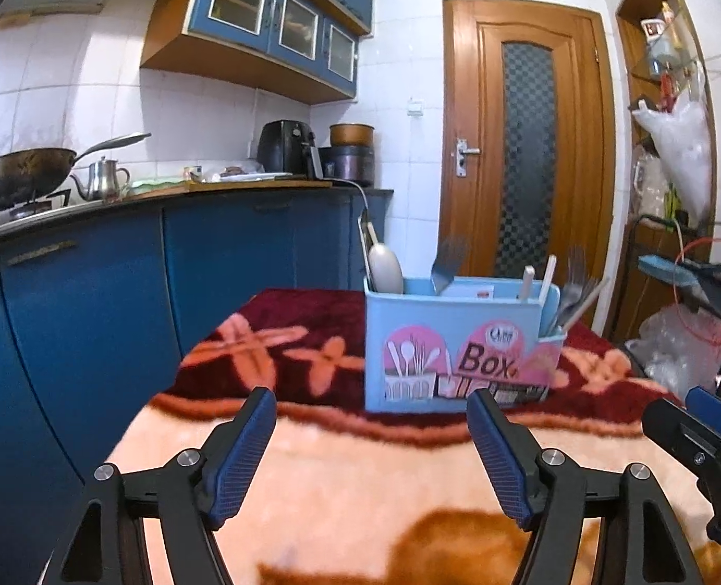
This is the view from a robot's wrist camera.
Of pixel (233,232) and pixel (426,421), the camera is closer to pixel (426,421).
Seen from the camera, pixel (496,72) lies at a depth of 116 cm.
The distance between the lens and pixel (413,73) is 139 cm.
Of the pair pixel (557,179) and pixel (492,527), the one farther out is pixel (557,179).
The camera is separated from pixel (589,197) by 118 cm.
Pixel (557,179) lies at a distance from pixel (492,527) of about 152 cm.
